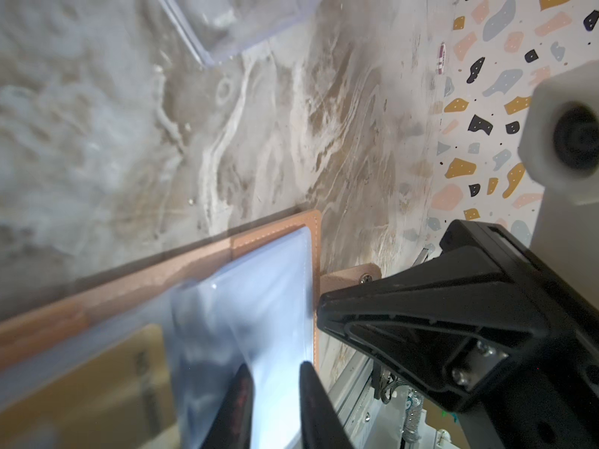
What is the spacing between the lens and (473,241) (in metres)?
0.14

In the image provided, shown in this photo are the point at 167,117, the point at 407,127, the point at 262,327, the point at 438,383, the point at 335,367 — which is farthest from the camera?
the point at 407,127

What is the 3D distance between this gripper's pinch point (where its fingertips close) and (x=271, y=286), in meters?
0.03

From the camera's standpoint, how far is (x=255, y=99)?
0.302ft

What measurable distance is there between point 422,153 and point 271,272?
14.68 inches

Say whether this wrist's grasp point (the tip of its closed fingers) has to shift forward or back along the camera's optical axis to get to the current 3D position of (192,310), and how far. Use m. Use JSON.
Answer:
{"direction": "back", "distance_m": 0.018}

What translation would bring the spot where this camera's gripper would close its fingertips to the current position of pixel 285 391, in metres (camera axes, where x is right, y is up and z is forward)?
(0.002, -0.024, 0.034)

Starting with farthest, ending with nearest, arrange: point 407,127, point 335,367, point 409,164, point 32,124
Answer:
point 409,164, point 407,127, point 335,367, point 32,124

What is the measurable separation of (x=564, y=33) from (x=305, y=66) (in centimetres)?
63.6

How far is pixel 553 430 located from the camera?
3.95 inches

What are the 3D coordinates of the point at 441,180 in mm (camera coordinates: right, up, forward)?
(319, 92, 616)

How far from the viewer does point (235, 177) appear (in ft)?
0.29

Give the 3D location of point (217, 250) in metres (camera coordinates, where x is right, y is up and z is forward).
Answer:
(-0.028, -0.009, 0.083)

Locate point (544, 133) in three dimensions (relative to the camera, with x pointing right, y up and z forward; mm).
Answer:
(81, 28, 94)

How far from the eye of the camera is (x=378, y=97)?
20.4cm

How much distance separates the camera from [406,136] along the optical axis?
29.9cm

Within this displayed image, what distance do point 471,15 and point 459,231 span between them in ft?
1.98

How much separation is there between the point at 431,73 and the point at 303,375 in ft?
1.37

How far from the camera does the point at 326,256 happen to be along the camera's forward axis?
0.16 metres

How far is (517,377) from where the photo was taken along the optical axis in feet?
0.37

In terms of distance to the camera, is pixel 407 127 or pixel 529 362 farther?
pixel 407 127

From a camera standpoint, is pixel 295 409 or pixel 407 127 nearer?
pixel 295 409

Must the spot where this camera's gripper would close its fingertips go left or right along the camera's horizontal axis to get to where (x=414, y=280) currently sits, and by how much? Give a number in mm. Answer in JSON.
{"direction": "right", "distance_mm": 62}

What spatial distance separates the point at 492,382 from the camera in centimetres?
11.3

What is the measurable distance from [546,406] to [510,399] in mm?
14

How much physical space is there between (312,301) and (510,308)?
0.08 m

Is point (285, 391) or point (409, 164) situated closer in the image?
point (285, 391)
